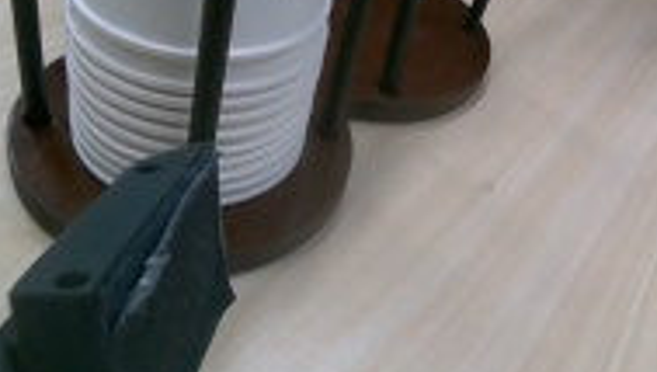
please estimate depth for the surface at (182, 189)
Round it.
About 9 cm
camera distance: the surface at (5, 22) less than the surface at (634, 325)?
No
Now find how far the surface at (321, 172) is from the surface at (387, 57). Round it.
About 5 cm
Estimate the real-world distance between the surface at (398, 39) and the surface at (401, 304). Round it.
About 9 cm
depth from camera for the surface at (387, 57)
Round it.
About 27 cm
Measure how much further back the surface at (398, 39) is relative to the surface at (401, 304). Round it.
About 4 cm
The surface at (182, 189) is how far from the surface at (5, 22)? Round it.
About 23 cm
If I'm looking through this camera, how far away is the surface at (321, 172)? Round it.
About 24 cm
